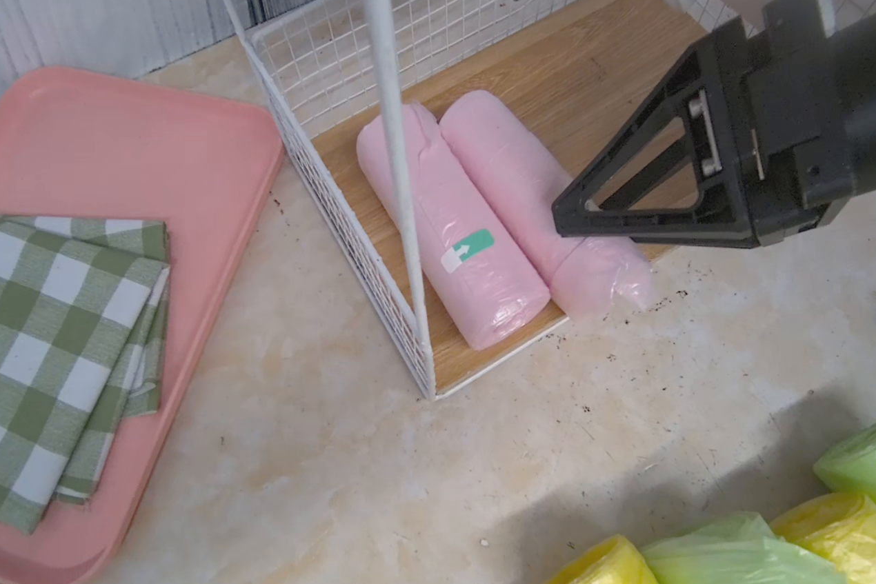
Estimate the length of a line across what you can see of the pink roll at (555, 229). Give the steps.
Physical size: about 13.7 cm
Endpoints: (447, 110), (617, 298)
Size in the image = sqrt((617 - 447)^2 + (298 - 110)^2) = 253 px
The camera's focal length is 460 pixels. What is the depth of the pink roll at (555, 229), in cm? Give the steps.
Distance from the camera = focal length * physical size / size in the image = 460 * 13.7 / 253 = 24.9 cm
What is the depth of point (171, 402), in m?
0.259
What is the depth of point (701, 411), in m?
0.257
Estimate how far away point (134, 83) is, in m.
0.330
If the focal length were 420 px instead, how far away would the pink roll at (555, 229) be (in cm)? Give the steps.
Distance from the camera = focal length * physical size / size in the image = 420 * 13.7 / 253 = 22.7 cm
